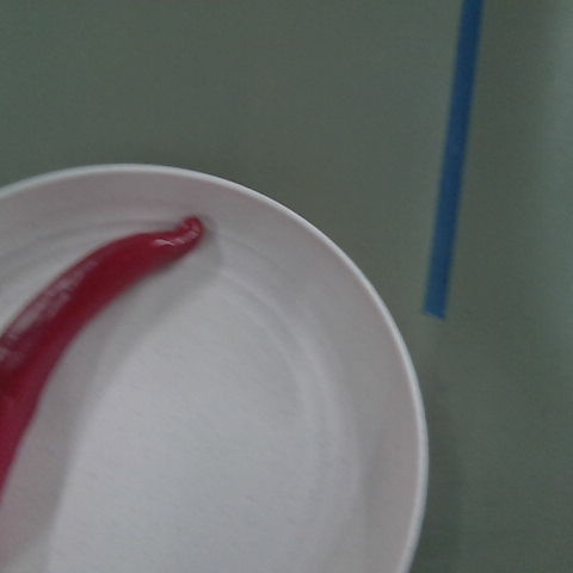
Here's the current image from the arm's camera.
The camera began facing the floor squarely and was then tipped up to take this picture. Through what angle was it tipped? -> 11°
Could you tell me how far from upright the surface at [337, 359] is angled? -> 65°
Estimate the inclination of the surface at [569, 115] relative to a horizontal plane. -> 0°
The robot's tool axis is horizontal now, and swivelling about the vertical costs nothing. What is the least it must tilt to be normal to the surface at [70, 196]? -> 38°
